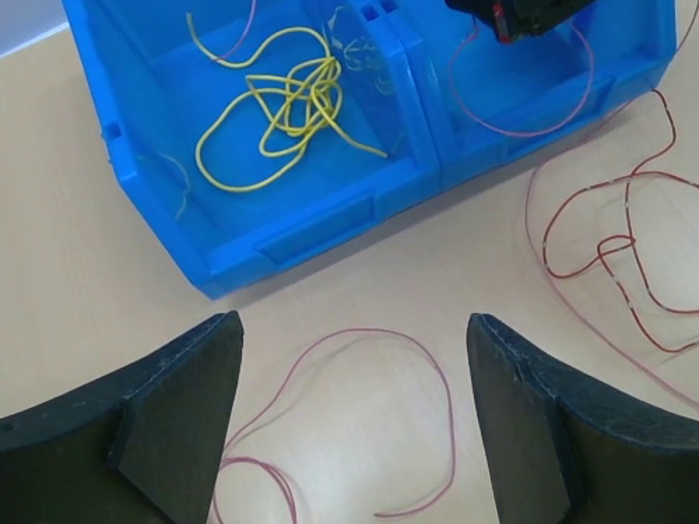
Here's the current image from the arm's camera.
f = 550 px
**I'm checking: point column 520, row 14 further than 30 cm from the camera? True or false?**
False.

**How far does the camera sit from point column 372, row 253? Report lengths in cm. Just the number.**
34.9

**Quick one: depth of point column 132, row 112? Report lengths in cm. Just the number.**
30.5

